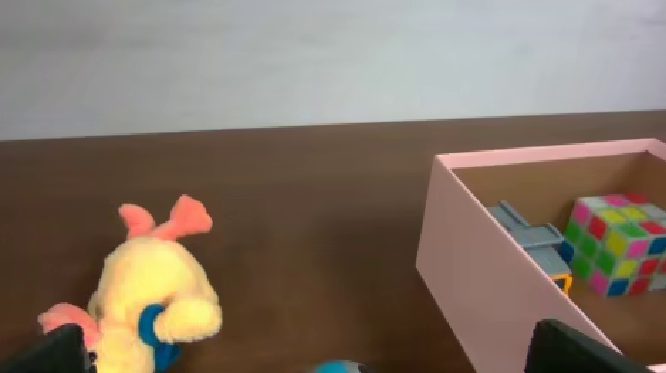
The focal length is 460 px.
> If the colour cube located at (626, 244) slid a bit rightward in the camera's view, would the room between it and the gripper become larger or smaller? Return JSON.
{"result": "larger"}
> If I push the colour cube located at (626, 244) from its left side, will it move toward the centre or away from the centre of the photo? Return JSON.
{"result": "away from the centre"}
